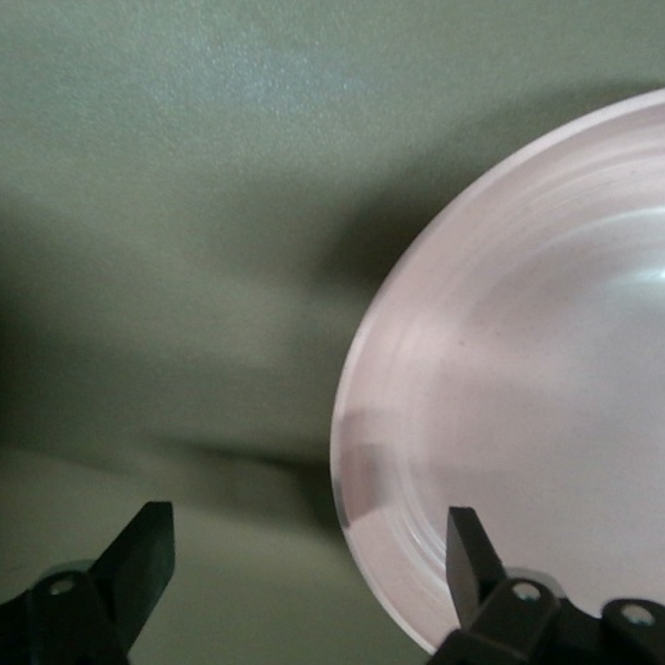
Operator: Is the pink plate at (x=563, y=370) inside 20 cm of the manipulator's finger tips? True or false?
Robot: true
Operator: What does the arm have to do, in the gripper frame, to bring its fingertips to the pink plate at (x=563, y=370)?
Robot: right by 7.9 cm, up by 5.2 cm, forward by 0.8 cm
